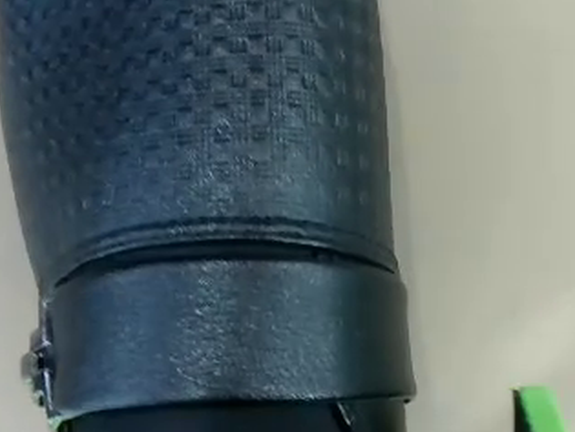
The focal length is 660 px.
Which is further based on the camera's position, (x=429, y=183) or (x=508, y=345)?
(x=508, y=345)

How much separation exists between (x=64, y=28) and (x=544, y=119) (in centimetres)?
12.1

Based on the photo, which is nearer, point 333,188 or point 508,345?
point 333,188

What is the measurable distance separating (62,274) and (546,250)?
13.5cm

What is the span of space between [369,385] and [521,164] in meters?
0.093

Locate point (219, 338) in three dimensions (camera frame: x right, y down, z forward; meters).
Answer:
(-0.011, 0.019, 0.100)

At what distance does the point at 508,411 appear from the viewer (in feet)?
0.684

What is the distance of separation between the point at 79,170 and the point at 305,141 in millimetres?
41

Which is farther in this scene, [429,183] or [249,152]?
[429,183]

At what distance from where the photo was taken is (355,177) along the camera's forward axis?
0.378ft

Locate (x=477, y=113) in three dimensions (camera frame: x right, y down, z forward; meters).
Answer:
(0.049, -0.027, 0.167)

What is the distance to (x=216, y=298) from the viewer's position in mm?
102

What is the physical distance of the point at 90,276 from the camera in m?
0.108

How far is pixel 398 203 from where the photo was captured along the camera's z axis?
0.179 m

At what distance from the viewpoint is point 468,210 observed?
0.179m

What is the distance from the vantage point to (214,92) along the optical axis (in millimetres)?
110

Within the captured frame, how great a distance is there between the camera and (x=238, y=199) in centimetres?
10.8
